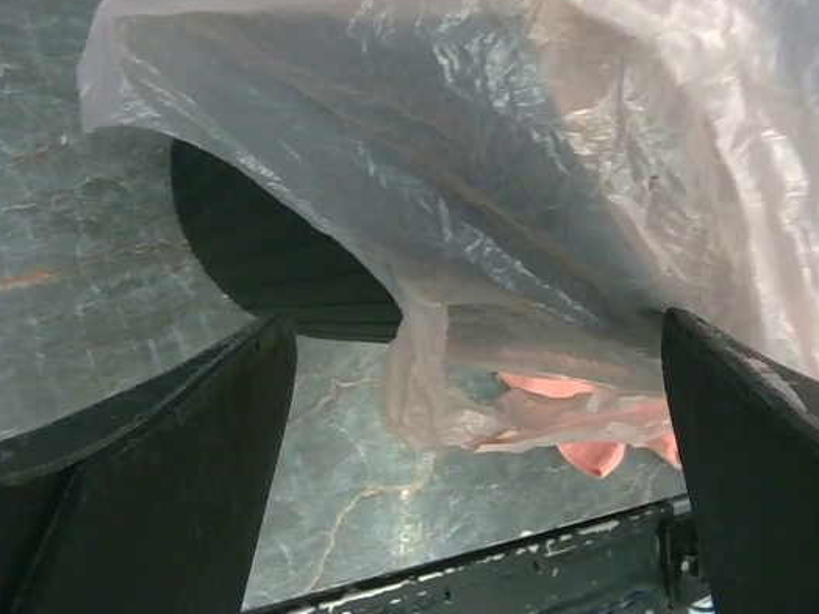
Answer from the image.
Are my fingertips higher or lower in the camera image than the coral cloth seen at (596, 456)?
higher
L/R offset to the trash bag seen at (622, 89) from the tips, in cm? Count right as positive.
+2.9
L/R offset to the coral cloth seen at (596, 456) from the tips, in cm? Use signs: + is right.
+8.5
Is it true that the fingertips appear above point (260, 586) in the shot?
yes
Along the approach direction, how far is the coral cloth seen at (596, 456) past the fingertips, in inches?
4.4
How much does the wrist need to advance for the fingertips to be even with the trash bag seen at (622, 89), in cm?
2.6
